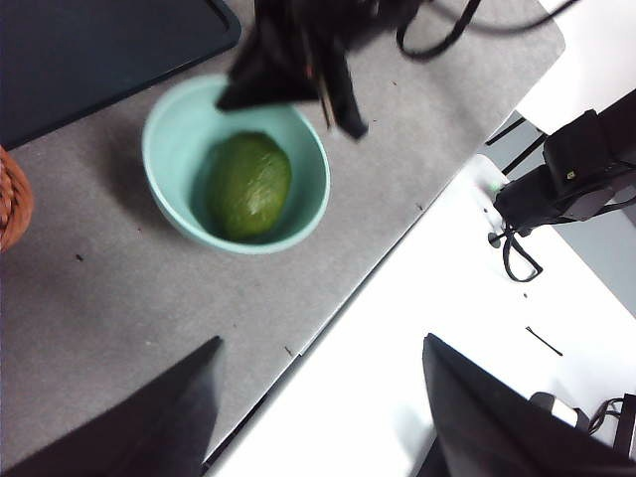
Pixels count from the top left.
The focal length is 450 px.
Operator: What's the remaining forward stroke to the light blue-green round bowl located at column 180, row 119?
Robot: approx. 213 millimeters
Operator: in gripper-cam coordinates, is the light blue-green round bowl located at column 180, row 119 an up move or a down move?
Robot: up
Operator: how much left or right till im lined up with the light blue-green round bowl located at column 180, row 119
Robot: 100 millimeters left
